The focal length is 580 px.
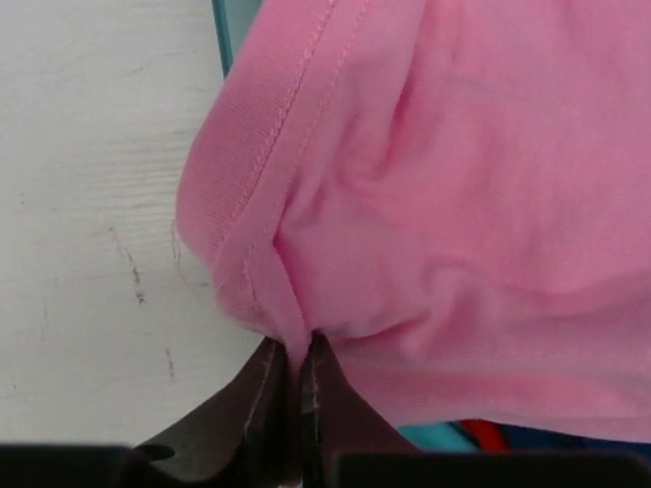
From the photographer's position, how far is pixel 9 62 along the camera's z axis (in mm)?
216

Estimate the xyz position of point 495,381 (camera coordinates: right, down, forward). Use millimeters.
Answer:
(49, 39, 163)

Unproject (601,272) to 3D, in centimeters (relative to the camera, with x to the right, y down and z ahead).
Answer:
(7.8, 0.8, 16.2)

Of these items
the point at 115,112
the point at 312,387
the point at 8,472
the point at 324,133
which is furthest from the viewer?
the point at 115,112

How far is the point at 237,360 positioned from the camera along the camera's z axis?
23.6 centimetres

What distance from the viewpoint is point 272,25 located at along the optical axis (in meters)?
0.149

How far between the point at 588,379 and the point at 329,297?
0.078m

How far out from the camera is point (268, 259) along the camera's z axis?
155 mm

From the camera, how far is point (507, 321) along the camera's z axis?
0.522ft

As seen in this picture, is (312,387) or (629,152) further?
(629,152)

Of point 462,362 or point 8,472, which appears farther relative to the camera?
point 462,362

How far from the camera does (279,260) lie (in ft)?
0.512

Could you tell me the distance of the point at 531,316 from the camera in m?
0.160

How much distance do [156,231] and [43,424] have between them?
0.094 meters

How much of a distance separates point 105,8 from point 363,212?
0.436 ft

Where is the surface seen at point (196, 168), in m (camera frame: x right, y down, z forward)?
(-0.033, -0.019, 0.147)

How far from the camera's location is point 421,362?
0.160 meters

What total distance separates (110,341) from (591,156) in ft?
0.612

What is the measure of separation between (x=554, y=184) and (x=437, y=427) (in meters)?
0.084

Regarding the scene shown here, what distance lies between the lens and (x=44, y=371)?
0.750ft

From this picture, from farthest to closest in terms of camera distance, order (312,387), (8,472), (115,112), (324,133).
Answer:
(115,112), (324,133), (312,387), (8,472)

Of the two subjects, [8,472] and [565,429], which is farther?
[565,429]

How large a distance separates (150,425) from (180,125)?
123 mm
